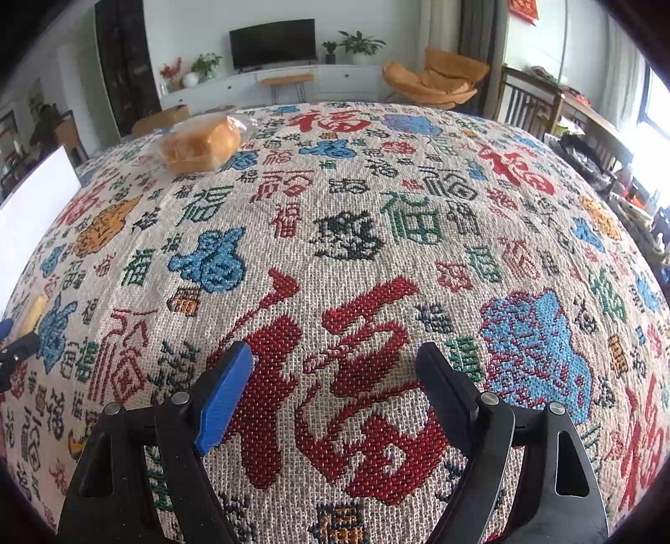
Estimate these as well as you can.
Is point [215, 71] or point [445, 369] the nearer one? Point [445, 369]
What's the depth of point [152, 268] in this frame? About 15.5 cm
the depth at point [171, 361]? About 11.3 cm
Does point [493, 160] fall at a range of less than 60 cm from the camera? Yes
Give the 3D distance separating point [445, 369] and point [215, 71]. About 310.6 cm
